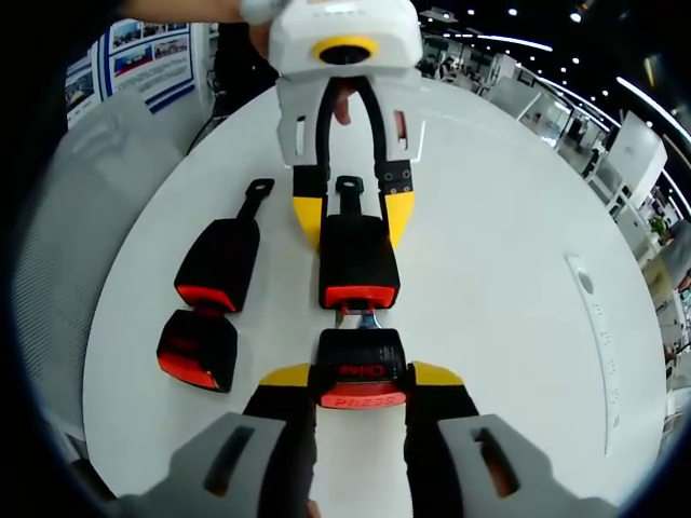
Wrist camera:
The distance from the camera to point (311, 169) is 14 centimetres.
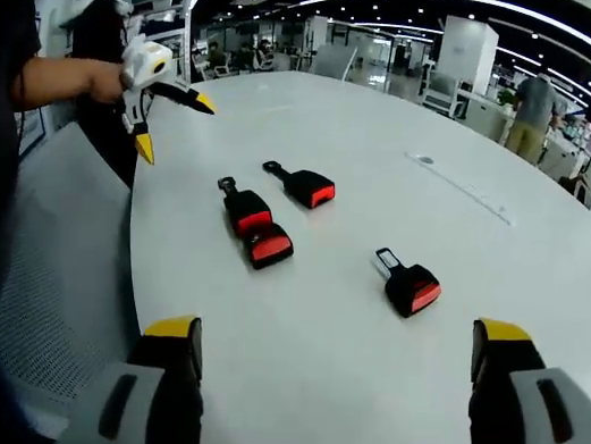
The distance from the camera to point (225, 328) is 21 centimetres.
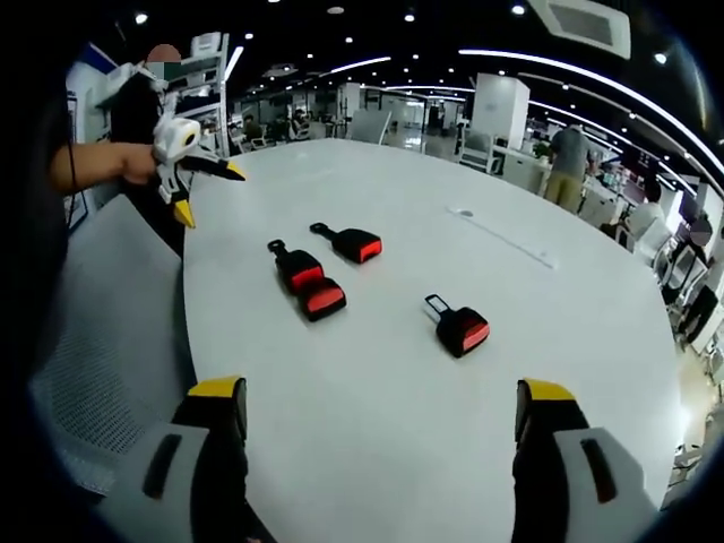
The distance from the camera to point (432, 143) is 499 centimetres.
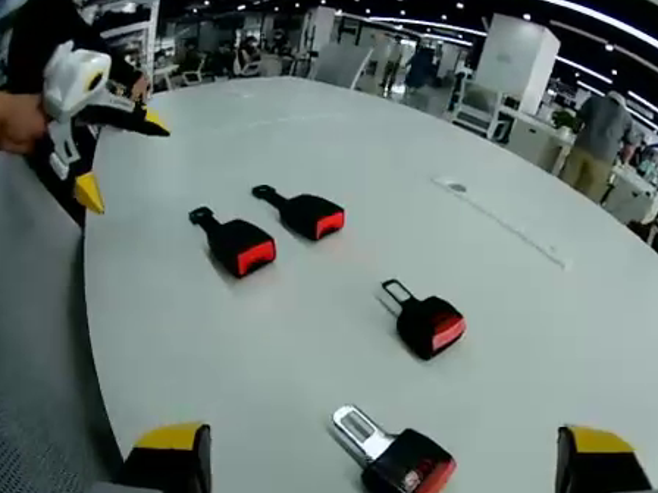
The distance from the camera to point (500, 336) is 27 centimetres.
